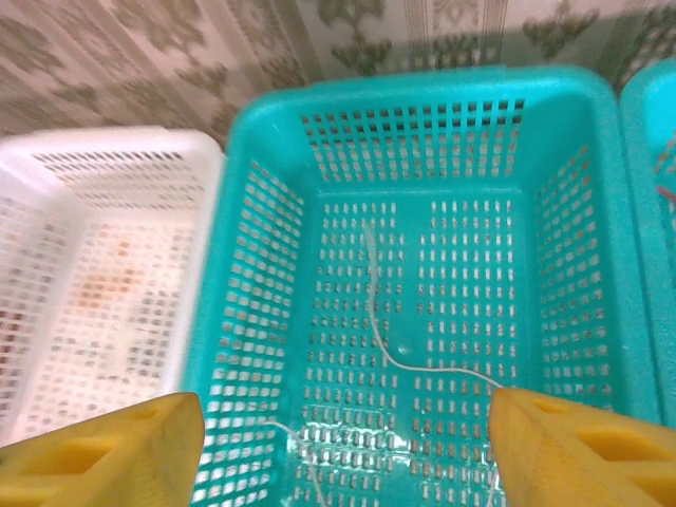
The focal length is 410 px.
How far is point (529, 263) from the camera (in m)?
0.33
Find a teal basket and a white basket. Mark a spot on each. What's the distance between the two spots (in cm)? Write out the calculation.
Teal basket: at (482, 176), depth ≈ 35.1 cm
White basket: at (107, 208), depth ≈ 44.3 cm
Gap in the image plane ≈ 37.4 cm
Depth gap = 44.3 − 35.1 = 9.2 cm
Straight-line distance = √(gap in the image plane² + depth gap²) = √(37.4² + 9.2²) = 38.5 cm
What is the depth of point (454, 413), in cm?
31.2
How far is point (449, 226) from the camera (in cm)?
35.8
